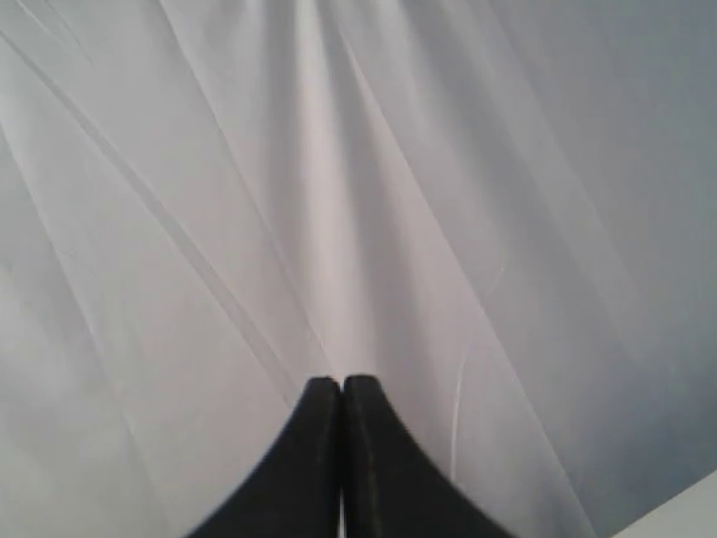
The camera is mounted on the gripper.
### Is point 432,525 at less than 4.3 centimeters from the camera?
No.

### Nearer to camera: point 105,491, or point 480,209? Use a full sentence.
Measured from the camera, the closer of point 105,491 and point 480,209 is point 105,491.

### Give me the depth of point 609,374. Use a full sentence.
Seen from the camera, point 609,374 lies at a depth of 91.3 centimeters.

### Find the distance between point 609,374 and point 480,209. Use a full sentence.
The distance from point 609,374 to point 480,209 is 29.8 centimeters.

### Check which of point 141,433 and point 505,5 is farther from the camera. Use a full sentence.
Ranking point 141,433 and point 505,5 by depth, the farther comes out as point 505,5.

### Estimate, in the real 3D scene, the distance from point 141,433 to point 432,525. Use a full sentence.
In the real scene, point 141,433 and point 432,525 are separated by 78.4 centimeters, point to point.

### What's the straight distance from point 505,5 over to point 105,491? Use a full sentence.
Point 105,491 lies at a distance from point 505,5 of about 87.8 centimeters.

